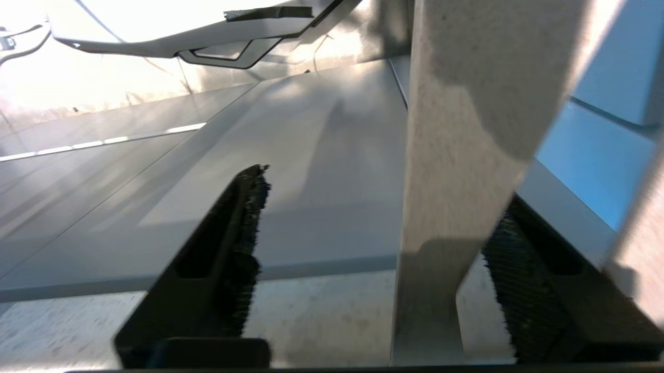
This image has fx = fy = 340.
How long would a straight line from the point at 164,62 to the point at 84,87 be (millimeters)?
208

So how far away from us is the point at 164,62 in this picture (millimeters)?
797

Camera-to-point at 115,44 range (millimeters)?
640

